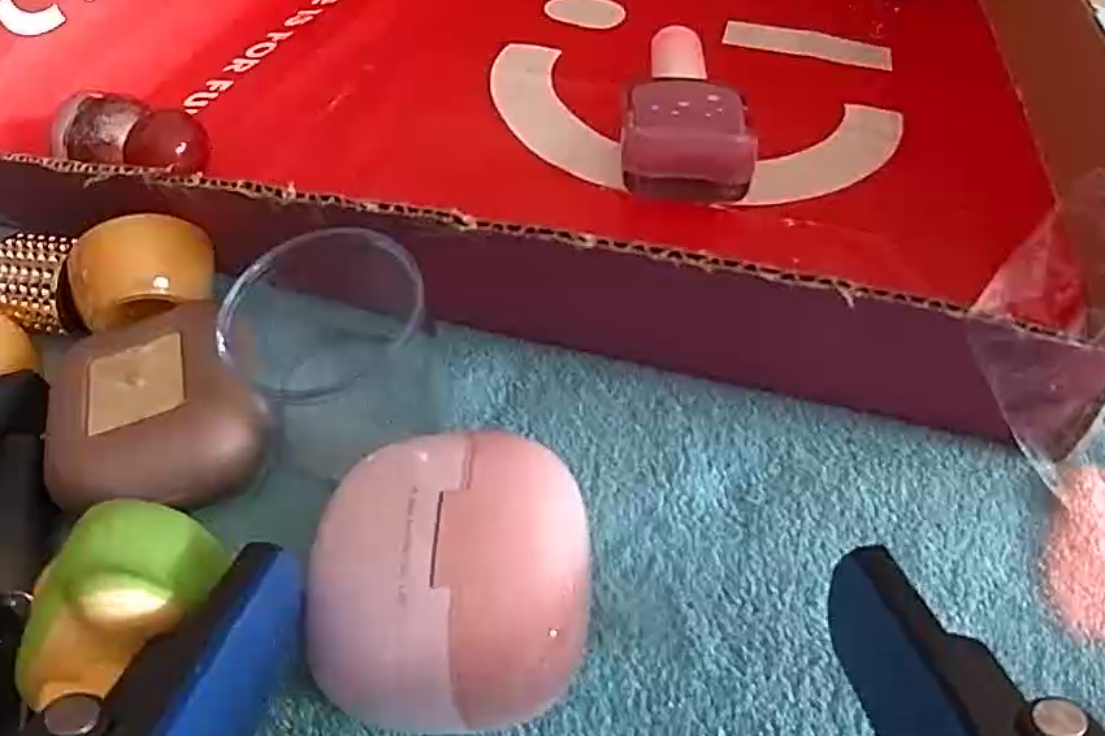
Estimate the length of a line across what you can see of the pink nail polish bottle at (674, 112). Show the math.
True span ≈ 3.2 cm
Edges: (625, 108), (747, 119)
Apparent span = √((747 − 625)² + (119 − 108)²) = 122 px
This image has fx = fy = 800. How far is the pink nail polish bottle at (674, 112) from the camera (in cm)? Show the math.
Depth = focal length × true span / apparent span = 800 × 3.2 / 122 = 21.0 cm
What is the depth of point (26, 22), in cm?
24.3
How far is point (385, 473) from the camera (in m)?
0.123
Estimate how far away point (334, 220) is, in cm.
14.8
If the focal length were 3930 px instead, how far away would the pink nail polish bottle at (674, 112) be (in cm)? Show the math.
Depth = focal length × true span / apparent span = 3930 × 3.2 / 122 = 103.1 cm
